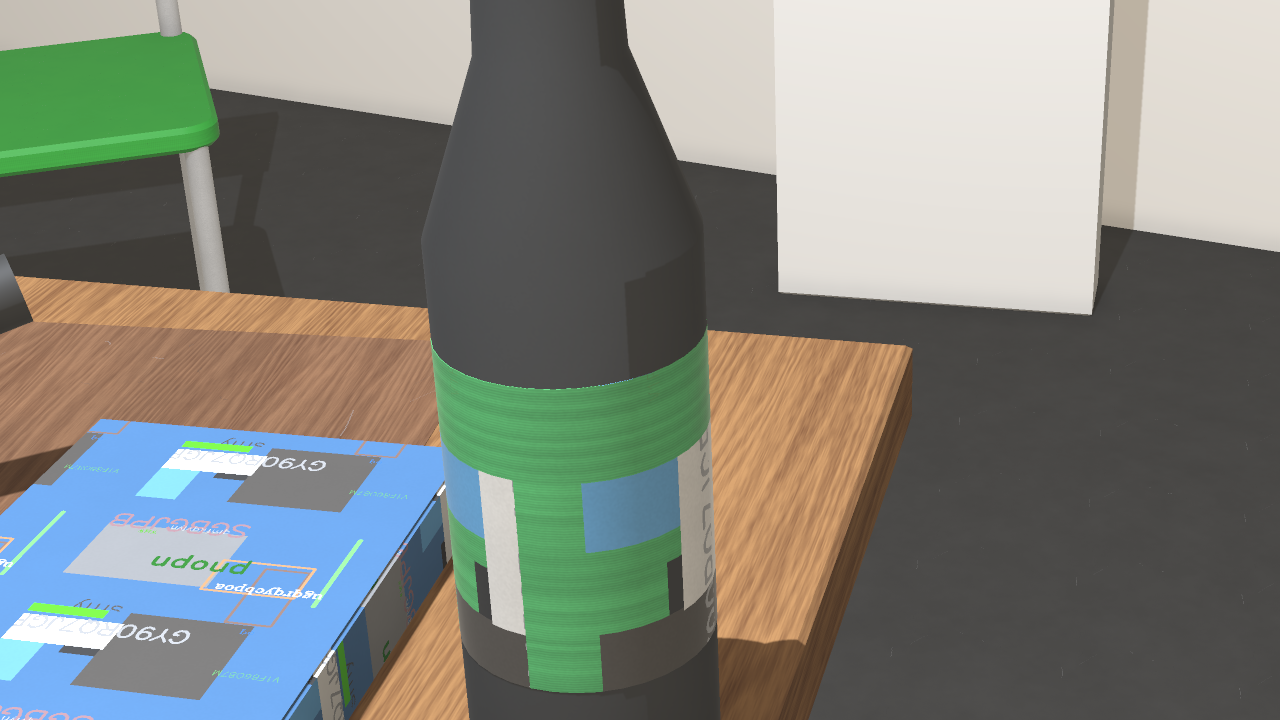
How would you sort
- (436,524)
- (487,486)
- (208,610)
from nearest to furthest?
(487,486)
(208,610)
(436,524)

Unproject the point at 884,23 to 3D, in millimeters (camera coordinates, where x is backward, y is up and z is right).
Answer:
(-2695, 452, 329)

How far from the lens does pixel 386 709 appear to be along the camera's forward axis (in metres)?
0.507

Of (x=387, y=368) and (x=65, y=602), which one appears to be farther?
(x=387, y=368)

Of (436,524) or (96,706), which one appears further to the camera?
(436,524)

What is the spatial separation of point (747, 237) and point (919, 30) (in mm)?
537

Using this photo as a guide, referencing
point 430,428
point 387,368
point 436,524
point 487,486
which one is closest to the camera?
point 487,486

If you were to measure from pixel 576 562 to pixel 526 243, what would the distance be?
0.073 metres

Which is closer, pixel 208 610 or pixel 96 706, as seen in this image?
pixel 96 706

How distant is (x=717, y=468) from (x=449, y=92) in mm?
3080

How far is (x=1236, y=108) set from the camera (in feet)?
9.559

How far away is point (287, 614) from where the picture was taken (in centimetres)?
50.6

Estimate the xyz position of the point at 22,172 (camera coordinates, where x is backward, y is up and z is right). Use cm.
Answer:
(-225.6, 21.1, -69.5)

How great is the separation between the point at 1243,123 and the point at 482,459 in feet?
8.794

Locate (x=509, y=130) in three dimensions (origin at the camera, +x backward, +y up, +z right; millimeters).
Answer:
(-397, 45, -26)

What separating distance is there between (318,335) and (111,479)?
0.149 m

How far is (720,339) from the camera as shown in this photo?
0.694 meters

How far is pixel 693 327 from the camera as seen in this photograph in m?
0.421

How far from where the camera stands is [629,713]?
17.56 inches

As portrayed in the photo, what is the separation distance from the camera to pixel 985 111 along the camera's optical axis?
271.0 centimetres

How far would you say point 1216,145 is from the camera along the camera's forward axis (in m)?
2.951

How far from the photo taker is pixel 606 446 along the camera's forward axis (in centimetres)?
41.6

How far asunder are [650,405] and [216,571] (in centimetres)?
16.4
